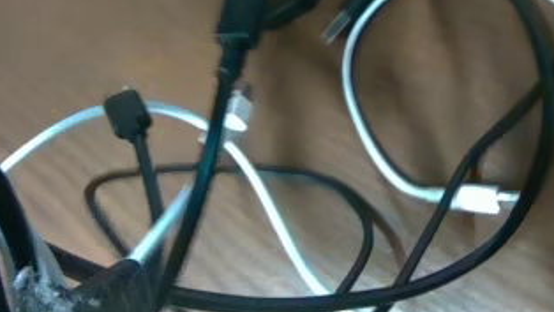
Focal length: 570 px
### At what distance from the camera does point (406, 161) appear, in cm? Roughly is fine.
around 20 cm

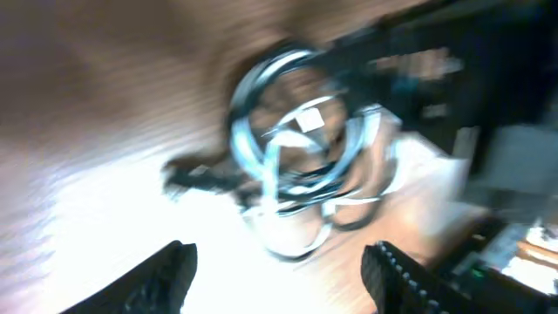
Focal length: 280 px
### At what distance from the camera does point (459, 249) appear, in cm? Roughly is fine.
around 35 cm

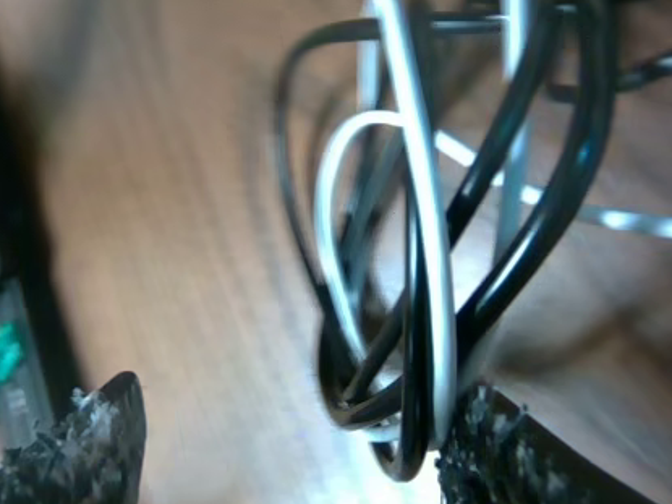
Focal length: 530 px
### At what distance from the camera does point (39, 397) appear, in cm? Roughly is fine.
around 24 cm

